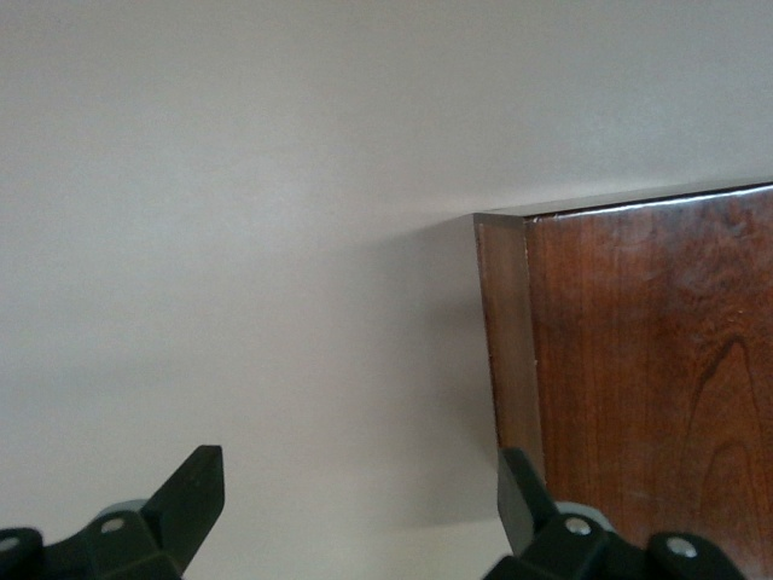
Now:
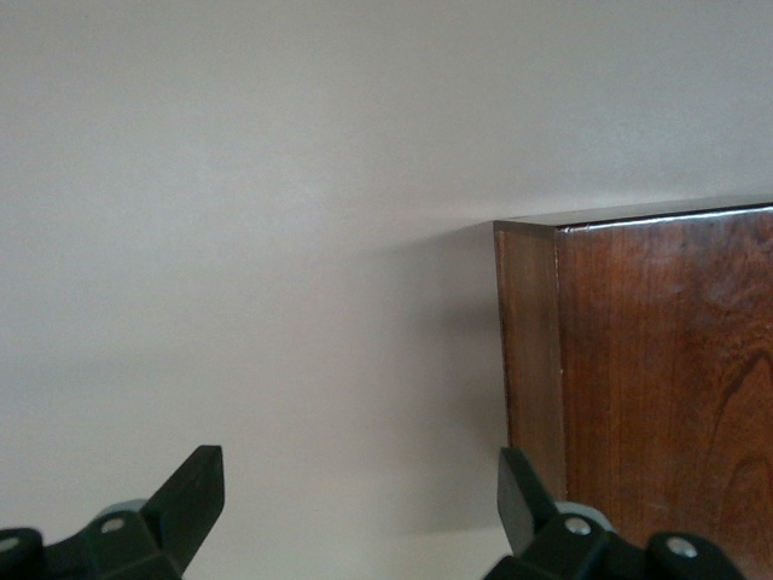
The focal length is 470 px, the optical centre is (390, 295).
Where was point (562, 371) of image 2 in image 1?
[536, 362]
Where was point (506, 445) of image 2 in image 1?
[495, 438]
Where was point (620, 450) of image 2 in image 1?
[597, 439]
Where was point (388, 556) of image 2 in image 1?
[380, 551]
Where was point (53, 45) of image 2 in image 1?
[27, 51]
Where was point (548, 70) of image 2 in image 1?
[523, 61]
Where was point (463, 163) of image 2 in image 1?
[441, 157]
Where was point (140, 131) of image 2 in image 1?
[118, 135]
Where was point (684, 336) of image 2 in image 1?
[657, 323]
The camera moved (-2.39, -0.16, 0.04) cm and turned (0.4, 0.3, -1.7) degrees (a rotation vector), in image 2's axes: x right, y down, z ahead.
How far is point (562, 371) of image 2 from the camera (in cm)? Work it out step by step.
Same point in image 1: (536, 362)
Lens distortion: small
Without the rotation = (536, 362) rotated by (-0.4, -0.3, 1.7) degrees = (531, 370)
Parallax in x = 531 - 562 = -31 px
Pixels from centre = 531 - 390 = 141 px
Depth = (focal length * move right - pixels from centre * move ahead) / parallax = (470 * (-2.39) - 141 * 0.04) / (-31) = (-1123.3 - 5.64) / (-31) = -1128.94 / (-31) = 36.4 cm
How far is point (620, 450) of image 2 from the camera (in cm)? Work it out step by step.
Same point in image 1: (597, 439)
Lens distortion: small
Without the rotation = (597, 439) rotated by (-0.4, -0.3, 1.7) degrees = (590, 448)
Parallax in x = 590 - 620 = -30 px
Pixels from centre = 590 - 390 = 200 px
Depth = (focal length * move right - pixels from centre * move ahead) / parallax = (470 * (-2.39) - 200 * 0.04) / (-30) = (-1123.3 - 8) / (-30) = -1131.3 / (-30) = 37.7 cm
